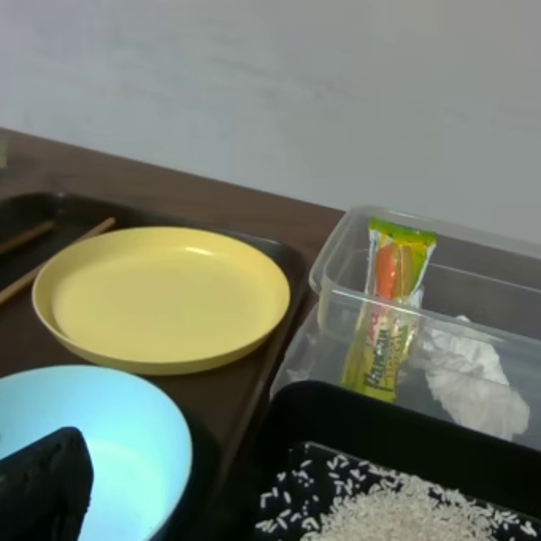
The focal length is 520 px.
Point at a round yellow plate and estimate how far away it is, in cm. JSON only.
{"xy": [164, 299], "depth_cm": 40.4}
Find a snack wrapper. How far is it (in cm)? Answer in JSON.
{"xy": [403, 245], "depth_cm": 35.5}
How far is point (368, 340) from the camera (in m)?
0.310
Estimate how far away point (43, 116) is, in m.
0.660
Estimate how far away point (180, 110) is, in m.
0.613
